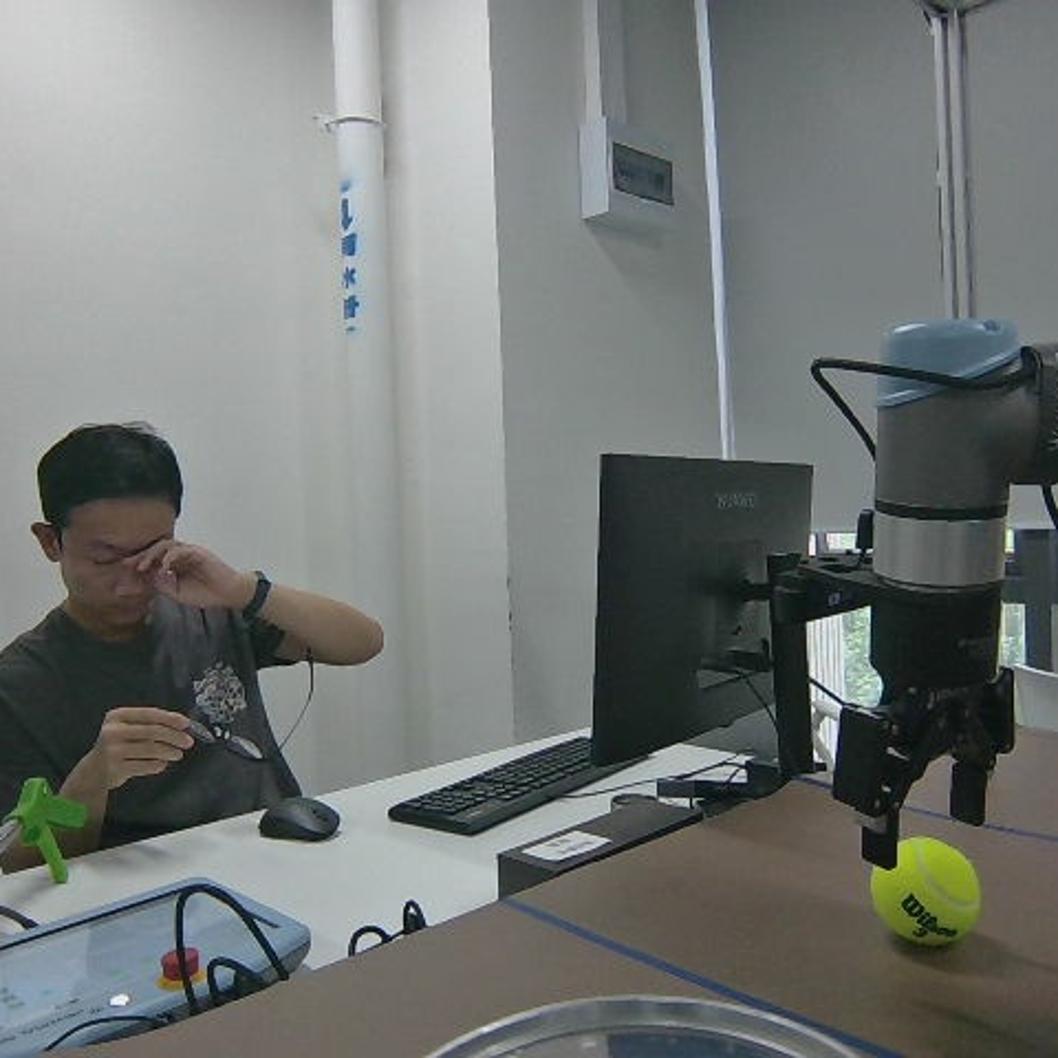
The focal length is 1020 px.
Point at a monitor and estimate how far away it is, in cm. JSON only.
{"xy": [688, 527], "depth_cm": 113.5}
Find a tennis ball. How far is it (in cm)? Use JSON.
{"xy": [929, 893], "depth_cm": 64.7}
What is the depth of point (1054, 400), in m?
0.561
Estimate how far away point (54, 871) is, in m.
1.127
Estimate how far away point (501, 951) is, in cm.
68.2
